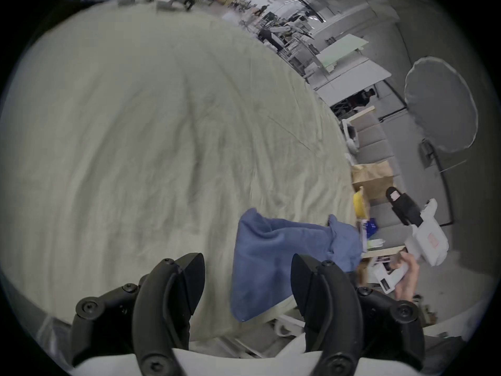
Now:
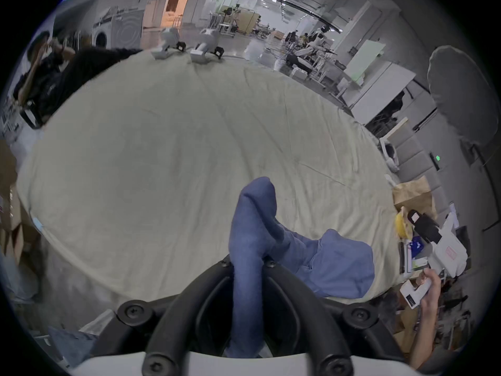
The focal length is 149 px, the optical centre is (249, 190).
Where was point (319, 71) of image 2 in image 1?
[290, 52]
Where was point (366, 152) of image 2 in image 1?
[329, 127]
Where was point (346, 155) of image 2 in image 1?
[311, 122]
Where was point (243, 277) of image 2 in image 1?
moved
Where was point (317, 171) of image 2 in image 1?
[280, 125]
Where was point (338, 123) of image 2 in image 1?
[304, 92]
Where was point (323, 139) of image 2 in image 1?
[288, 98]
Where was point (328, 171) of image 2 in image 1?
[292, 129]
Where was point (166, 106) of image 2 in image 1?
out of view
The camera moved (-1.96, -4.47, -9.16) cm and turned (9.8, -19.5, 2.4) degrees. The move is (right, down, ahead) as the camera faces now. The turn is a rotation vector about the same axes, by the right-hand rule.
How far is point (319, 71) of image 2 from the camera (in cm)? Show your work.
Same point in image 1: (290, 52)
Lens distortion: too large to triangulate
Estimated depth ≈ 294.8 cm
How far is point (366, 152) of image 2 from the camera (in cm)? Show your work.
Same point in image 1: (329, 127)
Lens distortion: too large to triangulate
Estimated depth ≈ 63.1 cm
